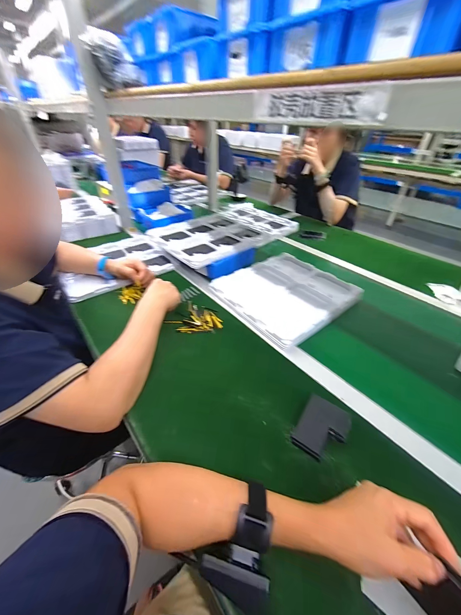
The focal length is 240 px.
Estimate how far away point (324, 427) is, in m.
0.357
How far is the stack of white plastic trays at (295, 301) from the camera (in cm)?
63.8
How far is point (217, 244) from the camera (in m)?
0.756
